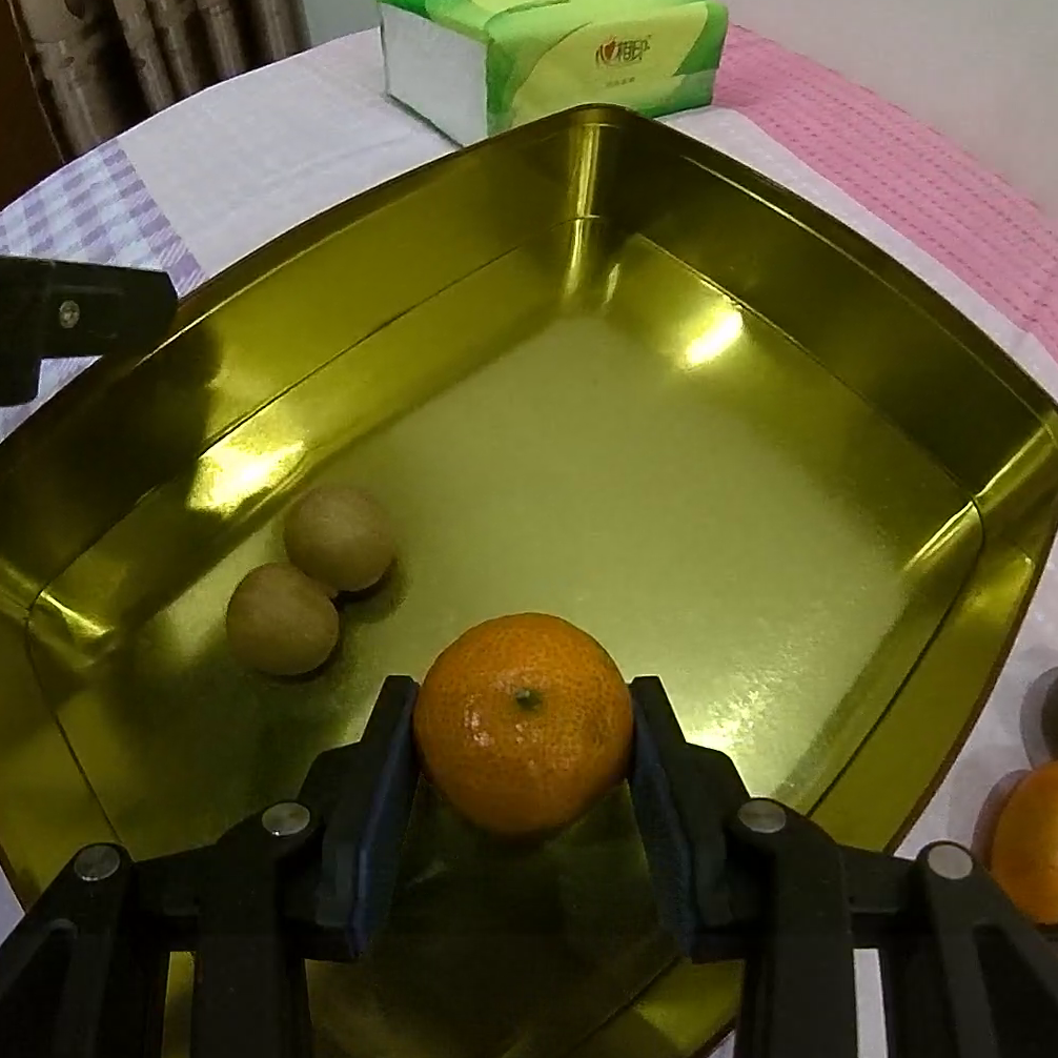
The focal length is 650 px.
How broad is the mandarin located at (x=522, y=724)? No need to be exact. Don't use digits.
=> Thirty-seven millimetres.
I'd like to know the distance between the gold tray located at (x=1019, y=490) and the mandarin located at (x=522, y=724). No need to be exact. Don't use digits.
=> One hundred forty-seven millimetres.
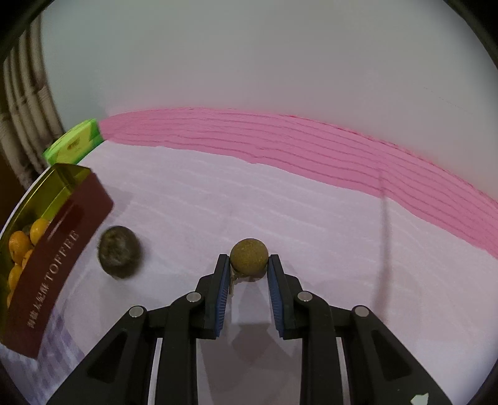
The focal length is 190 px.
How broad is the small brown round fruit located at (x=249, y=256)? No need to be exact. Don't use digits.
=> Twenty-four millimetres.
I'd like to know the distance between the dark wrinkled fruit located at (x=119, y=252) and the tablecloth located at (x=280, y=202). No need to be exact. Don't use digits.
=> One hundred forty-four millimetres.
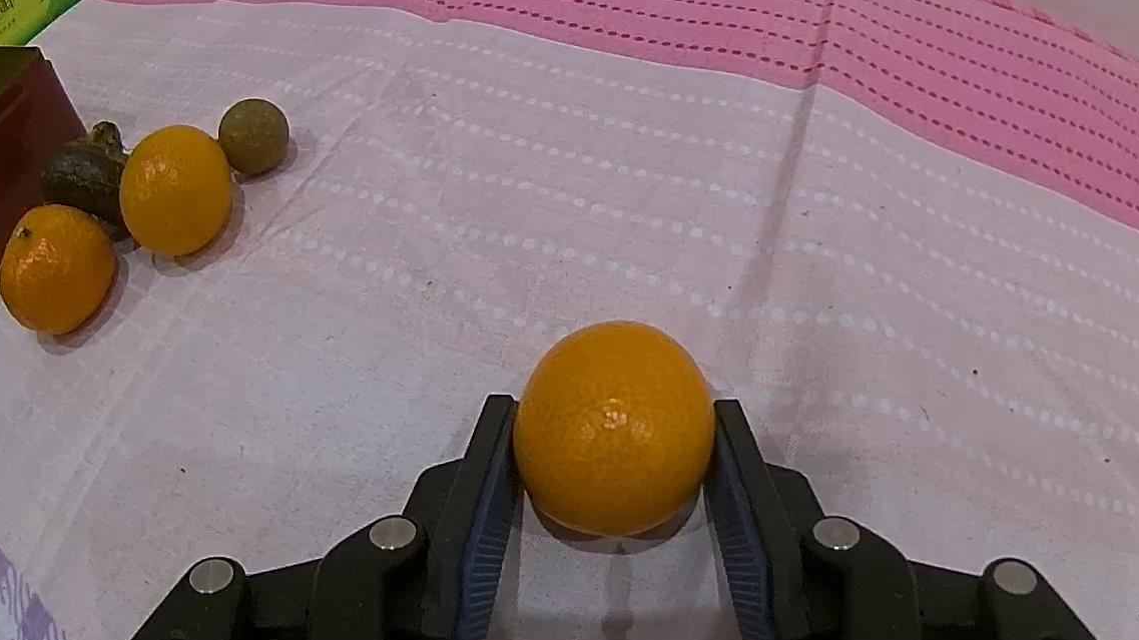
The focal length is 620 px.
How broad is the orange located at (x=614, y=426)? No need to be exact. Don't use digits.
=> Thirty-five millimetres.
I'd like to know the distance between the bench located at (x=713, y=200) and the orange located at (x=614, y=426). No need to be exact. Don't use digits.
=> Eighty-nine millimetres.
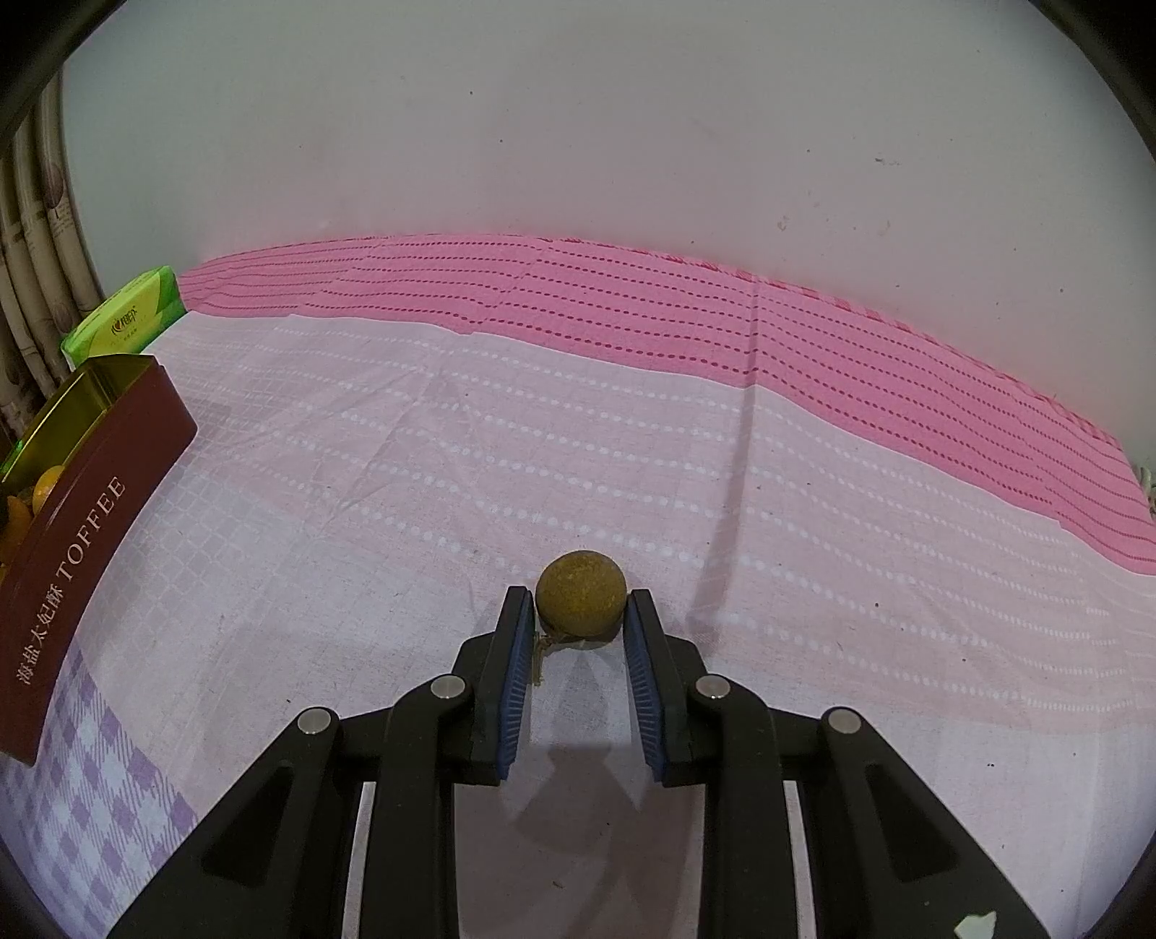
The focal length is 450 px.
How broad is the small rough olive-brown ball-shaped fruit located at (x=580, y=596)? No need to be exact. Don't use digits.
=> Twenty-four millimetres.
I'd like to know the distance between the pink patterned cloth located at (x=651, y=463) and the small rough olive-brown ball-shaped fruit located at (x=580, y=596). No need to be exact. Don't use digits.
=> Seventy-one millimetres.
